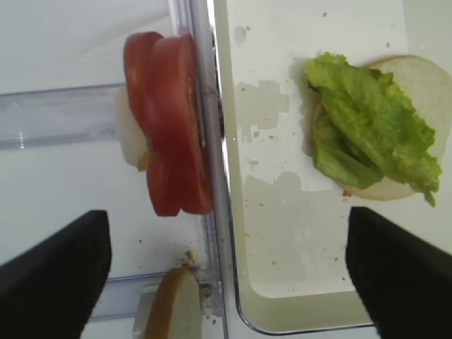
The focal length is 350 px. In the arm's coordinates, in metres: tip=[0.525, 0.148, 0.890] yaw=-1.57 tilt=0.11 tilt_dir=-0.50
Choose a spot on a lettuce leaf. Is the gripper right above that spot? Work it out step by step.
Lettuce leaf: at (374, 126)
Spot straight below the gripper: (218, 150)
Gap right in the picture ≈ 0.080 m
Gap up in the picture ≈ 0.023 m
Picture right, in the arm's axes = (cos(yaw), sin(yaw)) = (cos(-1.57), sin(-1.57)) = (0.001, -1.000)
Picture up, in the arm's axes = (-sin(yaw), cos(yaw)) = (1.000, 0.001)
Move = gap right · picture right + gap up · picture up = 0.080 · (0.001, -1.000) + 0.023 · (1.000, 0.001) = (0.023, -0.080) m
Goal = tip + move = (0.525, 0.148) + (0.023, -0.080) = (0.548, 0.068) m
Distance to move = √(0.023² + (-0.080)²) = 0.083 m
Lined up (within 0.02 m)? 0.083 ≥ 0.02, so no
